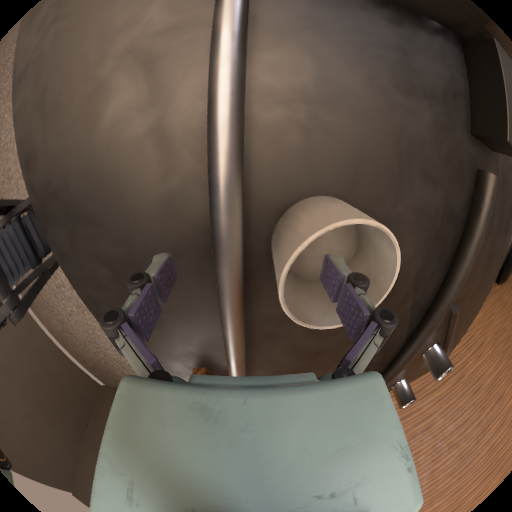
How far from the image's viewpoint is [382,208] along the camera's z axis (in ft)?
0.535

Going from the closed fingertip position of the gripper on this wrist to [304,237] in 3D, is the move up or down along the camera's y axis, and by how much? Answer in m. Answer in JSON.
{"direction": "up", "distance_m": 0.018}

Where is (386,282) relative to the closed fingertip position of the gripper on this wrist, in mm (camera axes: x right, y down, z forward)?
(105, 13, -9)

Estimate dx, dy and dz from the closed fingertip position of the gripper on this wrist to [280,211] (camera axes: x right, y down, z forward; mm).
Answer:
(25, -44, 24)

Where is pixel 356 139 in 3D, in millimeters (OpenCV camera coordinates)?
(83, -96, 132)

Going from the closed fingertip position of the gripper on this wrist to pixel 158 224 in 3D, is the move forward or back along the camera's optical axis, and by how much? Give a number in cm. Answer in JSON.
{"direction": "forward", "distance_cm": 2.5}

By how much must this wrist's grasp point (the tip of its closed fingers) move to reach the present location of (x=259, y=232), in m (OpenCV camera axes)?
(0.008, -0.028, 0.033)

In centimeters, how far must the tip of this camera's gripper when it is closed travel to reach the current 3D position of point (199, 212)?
6.4

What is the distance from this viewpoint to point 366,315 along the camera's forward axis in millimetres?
85

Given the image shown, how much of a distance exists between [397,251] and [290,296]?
0.284 ft

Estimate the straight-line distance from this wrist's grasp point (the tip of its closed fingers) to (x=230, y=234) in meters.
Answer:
0.027

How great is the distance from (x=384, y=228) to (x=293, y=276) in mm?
102

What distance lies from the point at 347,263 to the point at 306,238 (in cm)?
10.2

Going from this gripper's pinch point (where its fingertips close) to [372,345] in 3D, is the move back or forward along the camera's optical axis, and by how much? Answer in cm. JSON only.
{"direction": "back", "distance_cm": 6.6}

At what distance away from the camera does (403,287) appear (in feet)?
0.711

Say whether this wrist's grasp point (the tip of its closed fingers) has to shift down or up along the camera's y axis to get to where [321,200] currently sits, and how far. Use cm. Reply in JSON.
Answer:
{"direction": "up", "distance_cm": 4.8}

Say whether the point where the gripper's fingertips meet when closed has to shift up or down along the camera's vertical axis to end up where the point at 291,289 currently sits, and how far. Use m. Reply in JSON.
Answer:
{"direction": "down", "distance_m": 0.021}

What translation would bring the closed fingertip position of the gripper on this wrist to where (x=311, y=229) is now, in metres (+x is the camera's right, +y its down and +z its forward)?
(0.036, -0.022, -0.031)

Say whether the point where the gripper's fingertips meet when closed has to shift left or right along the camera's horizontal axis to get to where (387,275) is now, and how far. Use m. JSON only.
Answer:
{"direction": "right", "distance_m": 0.105}

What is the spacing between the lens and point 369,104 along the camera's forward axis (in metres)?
0.116
